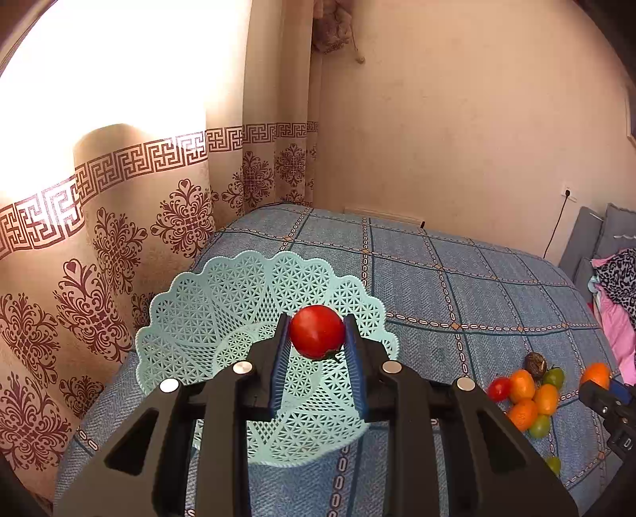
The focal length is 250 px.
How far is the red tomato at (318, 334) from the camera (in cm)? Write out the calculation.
Physical size ≈ 2.6 cm
Edges: (305, 307), (329, 356)
Size in the image = √((329 − 305)² + (356 − 307)²) = 55 px
Distance = focal length × physical size / size in the image = 250 × 2.6 / 55 = 11.8 cm
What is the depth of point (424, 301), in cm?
30.9
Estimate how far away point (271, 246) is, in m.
0.382
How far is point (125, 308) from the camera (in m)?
0.293
